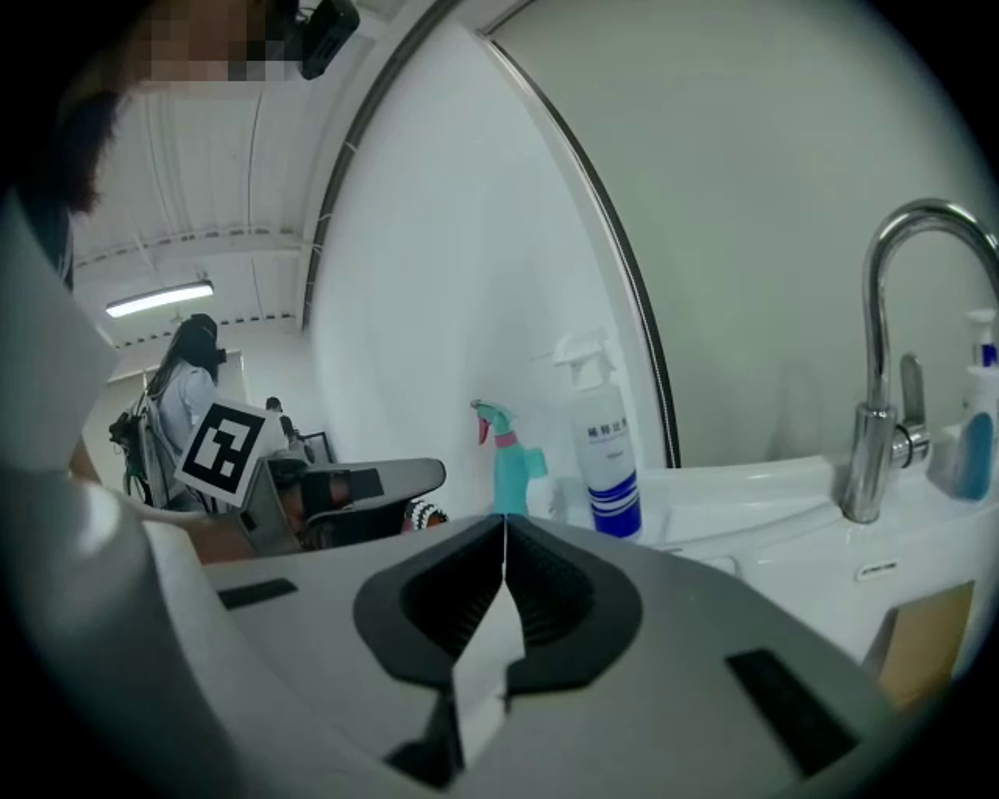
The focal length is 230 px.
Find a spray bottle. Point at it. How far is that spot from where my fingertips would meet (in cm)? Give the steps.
Where the fingertips would meet: pixel (487, 509), depth ≈ 10.7 cm
Spray bottle: pixel (604, 456), depth ≈ 22.4 cm
Ahead = object depth - fingertip depth = 22.4 - 10.7 = 11.7 cm
Right of the fingertips ≈ 11.1 cm
Down from the fingertips ≈ 0.6 cm
Distance = √(ahead² + right² + down²) = √(11.7² + 11.1² + 0.6²) = 16.1 cm
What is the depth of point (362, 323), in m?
0.944
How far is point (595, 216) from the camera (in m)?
0.355
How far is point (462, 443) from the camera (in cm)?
57.0
